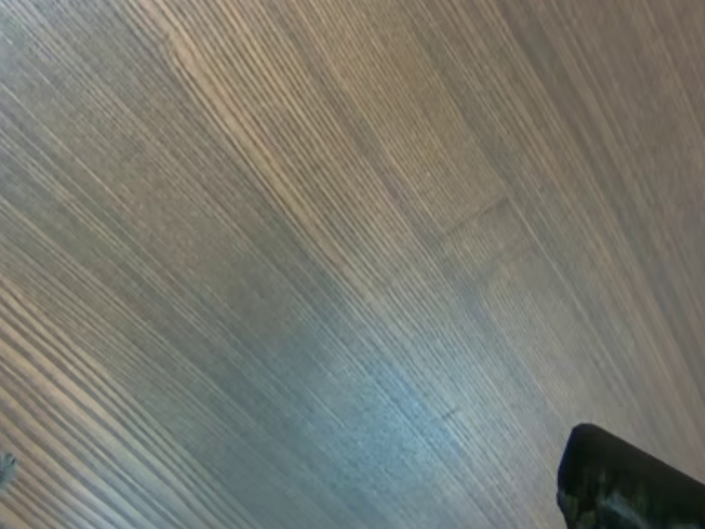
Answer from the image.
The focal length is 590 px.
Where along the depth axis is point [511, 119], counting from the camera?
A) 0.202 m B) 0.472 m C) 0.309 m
C
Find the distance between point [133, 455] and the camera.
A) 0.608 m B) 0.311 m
B
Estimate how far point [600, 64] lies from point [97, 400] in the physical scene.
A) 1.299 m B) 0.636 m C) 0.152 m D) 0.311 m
D
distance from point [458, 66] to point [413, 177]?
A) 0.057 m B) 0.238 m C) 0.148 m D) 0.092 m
A
